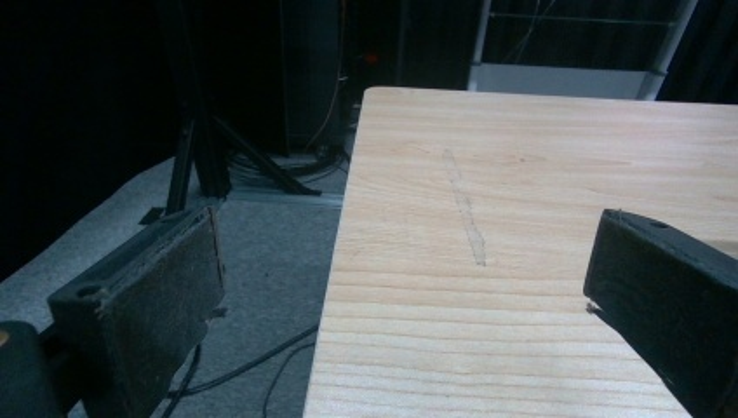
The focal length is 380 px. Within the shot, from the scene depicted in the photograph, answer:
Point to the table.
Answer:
(523, 175)

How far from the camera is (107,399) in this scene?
2.35 inches
